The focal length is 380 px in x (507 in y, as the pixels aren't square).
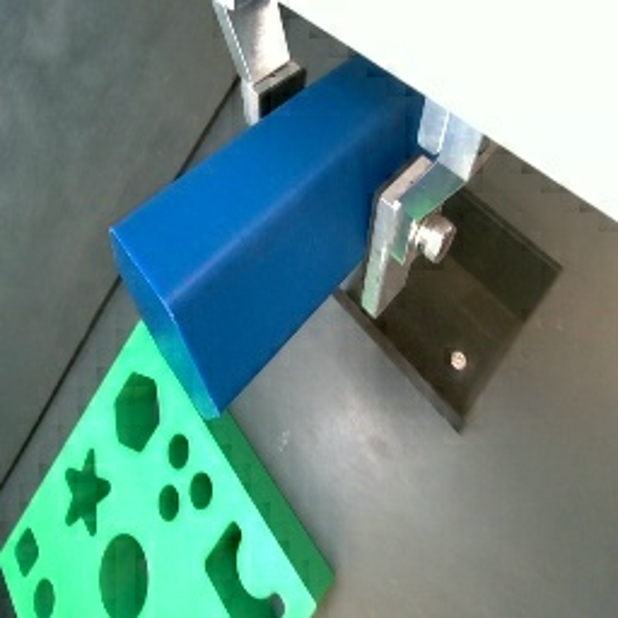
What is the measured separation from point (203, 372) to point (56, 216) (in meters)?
0.367

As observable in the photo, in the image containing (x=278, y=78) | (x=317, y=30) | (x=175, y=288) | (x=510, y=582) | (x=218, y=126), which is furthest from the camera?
(x=218, y=126)

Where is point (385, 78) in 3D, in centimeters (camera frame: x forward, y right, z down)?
(13.5, 3.0, -6.3)

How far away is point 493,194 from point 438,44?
0.864 ft

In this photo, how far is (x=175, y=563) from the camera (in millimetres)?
296

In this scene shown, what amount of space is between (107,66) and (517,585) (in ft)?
1.554

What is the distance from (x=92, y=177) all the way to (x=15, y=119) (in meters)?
0.071

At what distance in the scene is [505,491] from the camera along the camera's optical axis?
0.882ft

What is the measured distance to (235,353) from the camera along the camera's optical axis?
0.108m

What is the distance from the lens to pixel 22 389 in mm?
416

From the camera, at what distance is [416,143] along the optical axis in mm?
140

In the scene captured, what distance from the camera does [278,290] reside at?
0.370ft

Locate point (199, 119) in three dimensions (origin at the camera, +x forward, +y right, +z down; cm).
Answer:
(39.5, -10.8, -15.2)

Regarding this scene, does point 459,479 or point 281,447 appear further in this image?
point 281,447

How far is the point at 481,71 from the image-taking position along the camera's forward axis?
67 mm

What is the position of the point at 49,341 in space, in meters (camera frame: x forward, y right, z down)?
(0.410, -0.276, 0.025)

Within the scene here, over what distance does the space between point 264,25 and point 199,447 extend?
0.790 ft

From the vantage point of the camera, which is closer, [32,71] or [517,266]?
[517,266]

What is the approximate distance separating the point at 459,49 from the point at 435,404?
0.193 m

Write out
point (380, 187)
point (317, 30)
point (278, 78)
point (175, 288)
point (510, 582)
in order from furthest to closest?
1. point (317, 30)
2. point (510, 582)
3. point (278, 78)
4. point (380, 187)
5. point (175, 288)

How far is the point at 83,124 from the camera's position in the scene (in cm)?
36.6

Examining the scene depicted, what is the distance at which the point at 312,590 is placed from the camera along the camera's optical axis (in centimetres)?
26.3

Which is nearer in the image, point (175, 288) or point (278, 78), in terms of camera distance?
point (175, 288)
